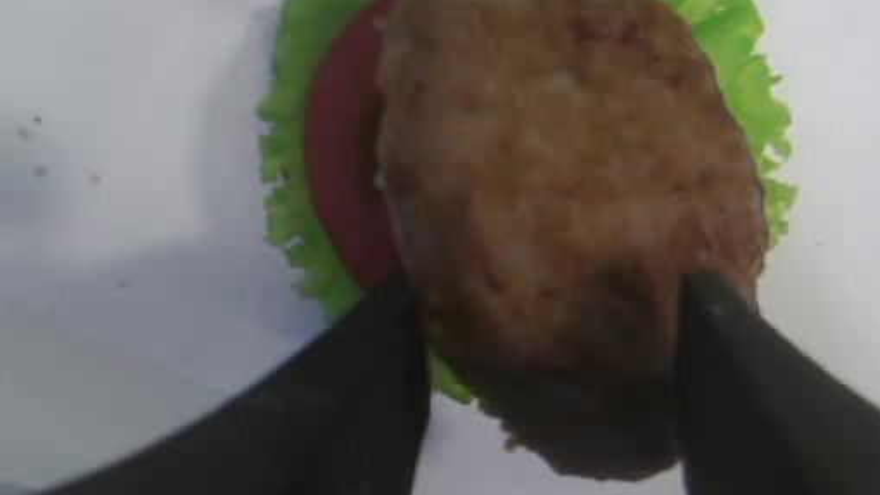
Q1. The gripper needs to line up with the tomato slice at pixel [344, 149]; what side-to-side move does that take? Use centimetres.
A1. left 4.0 centimetres

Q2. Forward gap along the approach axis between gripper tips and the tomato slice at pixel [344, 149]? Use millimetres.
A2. 46 millimetres

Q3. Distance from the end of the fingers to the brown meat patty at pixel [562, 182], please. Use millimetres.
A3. 24 millimetres

